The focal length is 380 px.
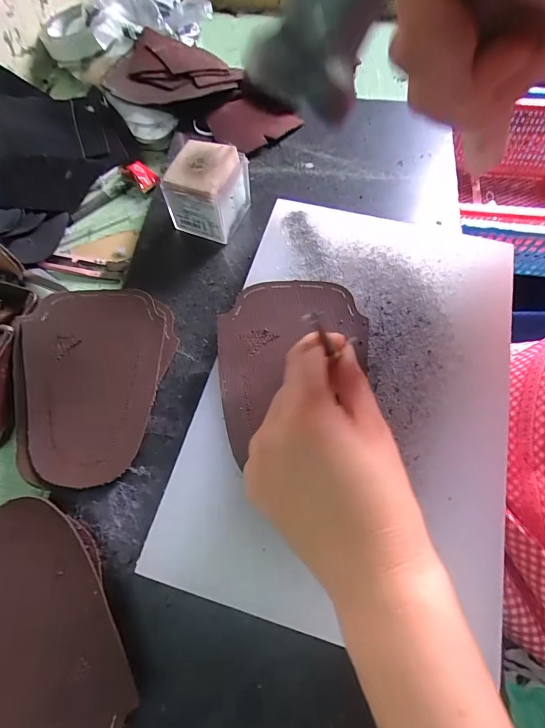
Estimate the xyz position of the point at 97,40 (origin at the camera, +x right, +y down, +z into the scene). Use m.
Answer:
(-0.205, -0.379, 0.447)

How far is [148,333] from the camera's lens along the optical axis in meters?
0.306

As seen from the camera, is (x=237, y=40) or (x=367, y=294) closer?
(x=367, y=294)

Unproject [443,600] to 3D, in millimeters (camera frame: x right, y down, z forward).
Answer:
(67, 92, 150)

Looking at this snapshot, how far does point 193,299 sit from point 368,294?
0.477 ft

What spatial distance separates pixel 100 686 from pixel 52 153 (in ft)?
1.532

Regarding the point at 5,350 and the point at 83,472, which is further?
the point at 5,350

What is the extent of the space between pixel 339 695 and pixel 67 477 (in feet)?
0.692

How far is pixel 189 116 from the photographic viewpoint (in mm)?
419

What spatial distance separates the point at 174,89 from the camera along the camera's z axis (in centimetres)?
42.0

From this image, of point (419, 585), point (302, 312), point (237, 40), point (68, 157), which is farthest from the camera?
point (237, 40)

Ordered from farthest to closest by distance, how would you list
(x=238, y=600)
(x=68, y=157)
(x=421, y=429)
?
(x=68, y=157), (x=421, y=429), (x=238, y=600)

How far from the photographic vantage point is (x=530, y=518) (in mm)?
314

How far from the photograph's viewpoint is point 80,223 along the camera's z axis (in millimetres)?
391

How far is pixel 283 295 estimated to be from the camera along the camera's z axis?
289mm

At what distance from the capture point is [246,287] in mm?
290

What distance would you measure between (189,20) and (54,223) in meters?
0.326

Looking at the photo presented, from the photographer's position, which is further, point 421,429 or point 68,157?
point 68,157

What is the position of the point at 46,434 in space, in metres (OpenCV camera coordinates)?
(-0.162, 0.050, 0.272)

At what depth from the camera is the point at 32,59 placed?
46.4 centimetres

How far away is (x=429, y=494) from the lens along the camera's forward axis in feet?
0.756

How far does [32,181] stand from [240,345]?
1.038 ft

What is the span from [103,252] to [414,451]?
332mm
